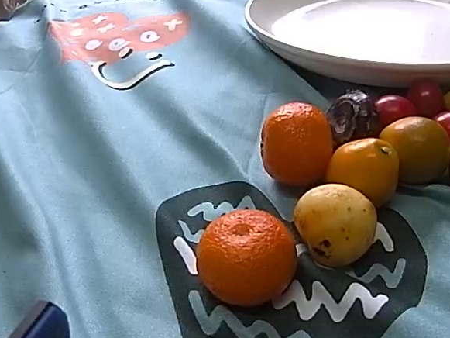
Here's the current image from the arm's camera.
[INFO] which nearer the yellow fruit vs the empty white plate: yellow fruit
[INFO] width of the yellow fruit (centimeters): 3.6
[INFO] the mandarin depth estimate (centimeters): 19.8
